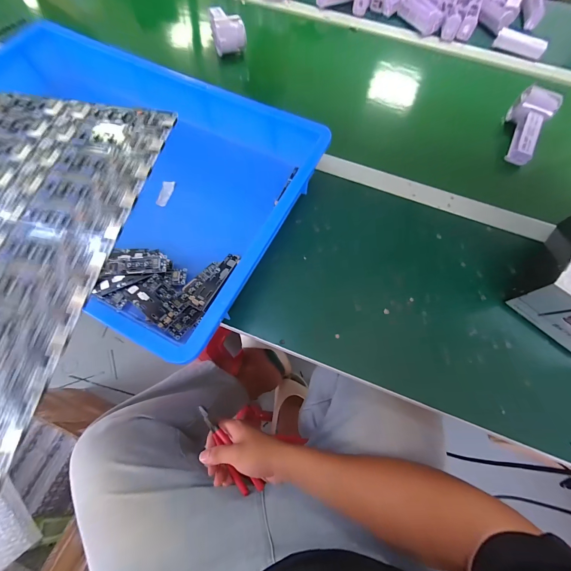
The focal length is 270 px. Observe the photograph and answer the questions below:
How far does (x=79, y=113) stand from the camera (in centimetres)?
21.0

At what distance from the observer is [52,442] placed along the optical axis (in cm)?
78.9

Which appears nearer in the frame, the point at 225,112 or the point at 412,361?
the point at 412,361

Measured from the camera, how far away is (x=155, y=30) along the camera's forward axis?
979 millimetres

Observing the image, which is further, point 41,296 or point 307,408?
point 307,408

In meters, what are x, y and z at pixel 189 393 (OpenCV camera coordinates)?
(-0.236, 0.264, 0.661)

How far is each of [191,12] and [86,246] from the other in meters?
1.232

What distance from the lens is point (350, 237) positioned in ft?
1.310

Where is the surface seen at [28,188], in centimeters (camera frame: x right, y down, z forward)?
(-17.5, -6.6, 18.4)

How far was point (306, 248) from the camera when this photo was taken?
0.399 m

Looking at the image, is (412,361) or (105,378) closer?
(412,361)

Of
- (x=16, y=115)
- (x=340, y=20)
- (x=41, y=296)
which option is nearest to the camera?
(x=41, y=296)

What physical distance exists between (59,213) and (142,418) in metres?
0.470

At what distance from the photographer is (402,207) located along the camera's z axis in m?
0.421

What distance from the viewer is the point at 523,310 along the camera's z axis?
14.07 inches

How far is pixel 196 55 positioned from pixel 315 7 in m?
0.626

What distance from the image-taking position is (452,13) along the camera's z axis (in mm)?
627

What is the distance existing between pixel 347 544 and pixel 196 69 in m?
1.474

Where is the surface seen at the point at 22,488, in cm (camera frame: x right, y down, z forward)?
(-71.3, 55.2, 73.4)

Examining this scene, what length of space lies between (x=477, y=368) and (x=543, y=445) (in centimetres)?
10.2

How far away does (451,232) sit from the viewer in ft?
1.357

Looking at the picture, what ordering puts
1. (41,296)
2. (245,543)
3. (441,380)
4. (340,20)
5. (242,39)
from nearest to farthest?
(41,296) → (441,380) → (245,543) → (242,39) → (340,20)

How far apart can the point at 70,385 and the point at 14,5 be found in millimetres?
1431
